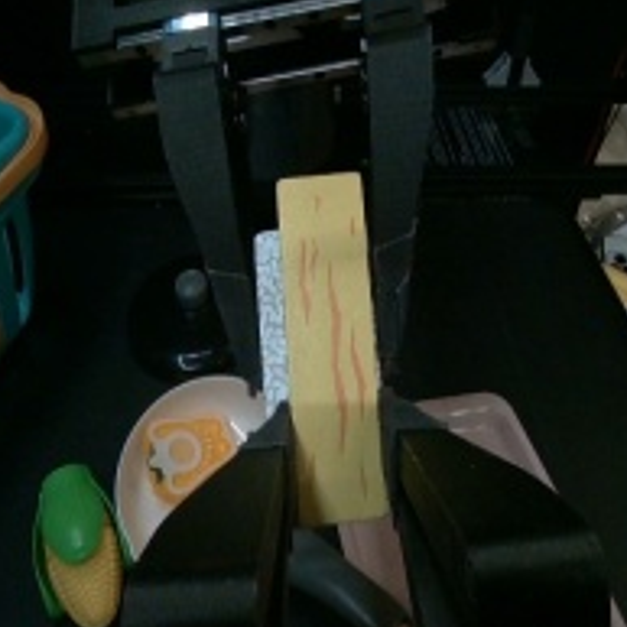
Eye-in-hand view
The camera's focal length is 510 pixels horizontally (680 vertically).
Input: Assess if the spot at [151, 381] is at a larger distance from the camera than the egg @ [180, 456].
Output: yes
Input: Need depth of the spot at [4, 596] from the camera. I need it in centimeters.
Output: Around 33 centimeters.
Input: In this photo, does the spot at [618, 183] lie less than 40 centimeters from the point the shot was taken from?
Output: no
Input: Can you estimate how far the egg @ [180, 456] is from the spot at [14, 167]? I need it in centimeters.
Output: About 20 centimeters.
